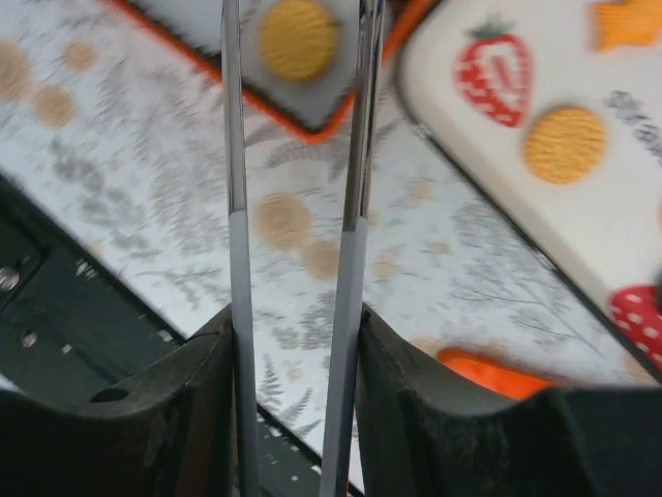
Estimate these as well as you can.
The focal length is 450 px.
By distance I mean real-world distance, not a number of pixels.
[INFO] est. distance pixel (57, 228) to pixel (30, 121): 7.6 cm
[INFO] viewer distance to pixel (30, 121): 29.7 cm
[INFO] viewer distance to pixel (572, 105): 29.8 cm
